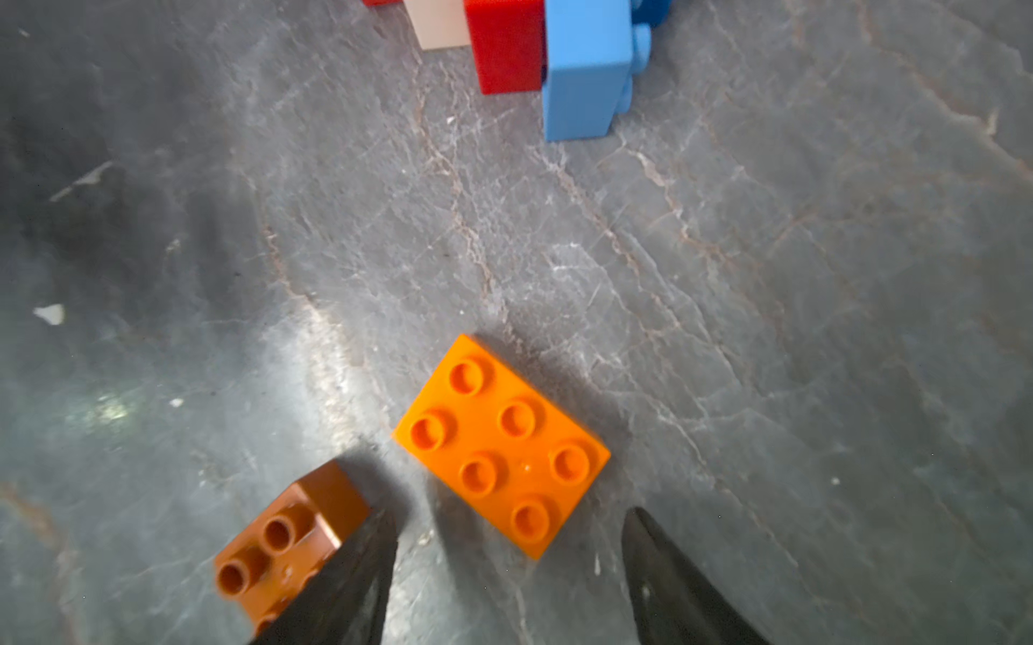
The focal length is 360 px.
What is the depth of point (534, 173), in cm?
11.5
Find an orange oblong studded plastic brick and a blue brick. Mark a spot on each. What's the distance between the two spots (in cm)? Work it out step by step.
Orange oblong studded plastic brick: at (511, 453), depth ≈ 9.3 cm
Blue brick: at (597, 50), depth ≈ 8.3 cm
Gap across the image ≈ 9.2 cm
Depth gap = 9.3 − 8.3 = 1.0 cm
Straight-line distance = √(gap across the image² + depth gap²) = √(9.2² + 1.0²) = 9.3 cm
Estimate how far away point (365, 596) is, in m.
0.079
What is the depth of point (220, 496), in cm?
11.8
